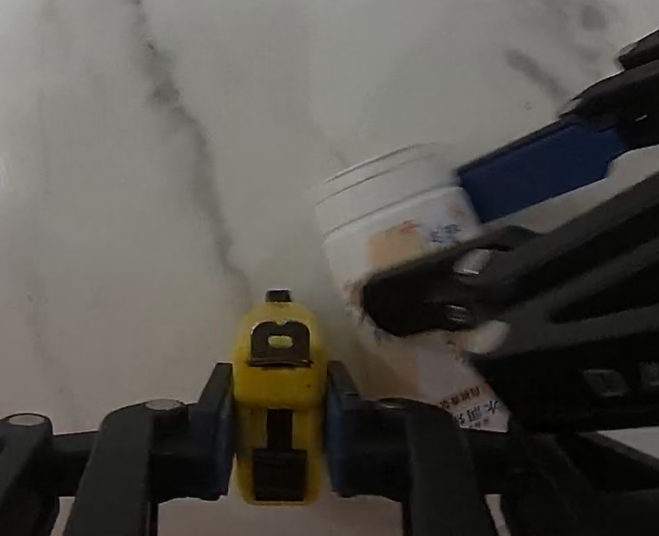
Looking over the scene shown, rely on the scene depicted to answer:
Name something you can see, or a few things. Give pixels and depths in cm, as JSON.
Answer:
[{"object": "yellow tape measure", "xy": [276, 408], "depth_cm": 12.4}, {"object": "white marble table", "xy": [111, 44], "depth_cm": 19.5}, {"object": "bottle", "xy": [383, 205], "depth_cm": 16.0}]

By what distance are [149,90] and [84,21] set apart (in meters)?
0.041

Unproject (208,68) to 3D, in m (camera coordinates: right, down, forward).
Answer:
(-0.038, -0.064, 0.192)

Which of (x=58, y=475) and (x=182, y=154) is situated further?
(x=182, y=154)

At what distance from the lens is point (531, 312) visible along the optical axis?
8.5cm

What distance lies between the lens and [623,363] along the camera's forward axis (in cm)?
6.7

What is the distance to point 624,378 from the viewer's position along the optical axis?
6.8cm

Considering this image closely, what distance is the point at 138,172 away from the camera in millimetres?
186

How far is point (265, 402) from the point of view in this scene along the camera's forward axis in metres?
0.122

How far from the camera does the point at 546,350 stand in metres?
0.074

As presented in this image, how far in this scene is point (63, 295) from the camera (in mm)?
180

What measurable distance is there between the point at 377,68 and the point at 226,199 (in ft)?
0.204

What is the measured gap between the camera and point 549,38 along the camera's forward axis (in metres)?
0.189

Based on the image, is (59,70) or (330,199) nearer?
(330,199)

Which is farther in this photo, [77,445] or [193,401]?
[193,401]

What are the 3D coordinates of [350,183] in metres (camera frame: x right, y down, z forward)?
(0.006, -0.023, 0.167)

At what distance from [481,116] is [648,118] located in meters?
0.062

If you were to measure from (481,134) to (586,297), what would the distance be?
0.118 m
